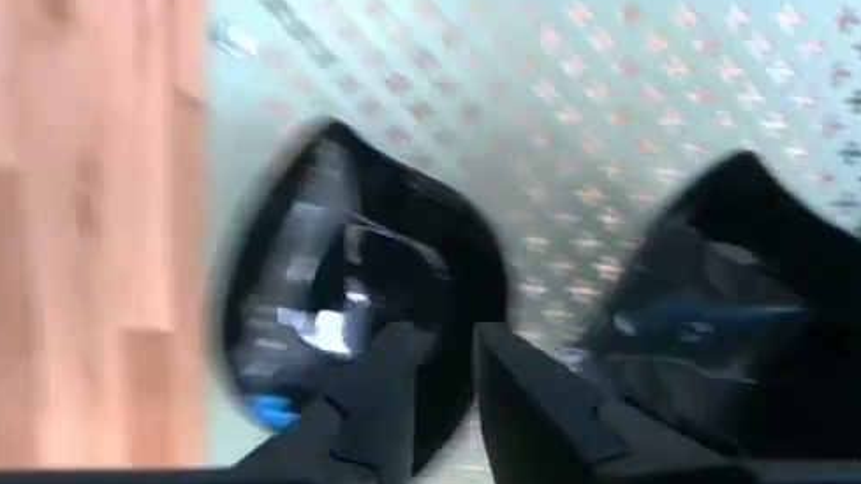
Give me the side offset to the glossy black dish located at [349, 271], measured from the fingertips. In mm, please. Return JSON. Count left as positive.
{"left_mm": 24}
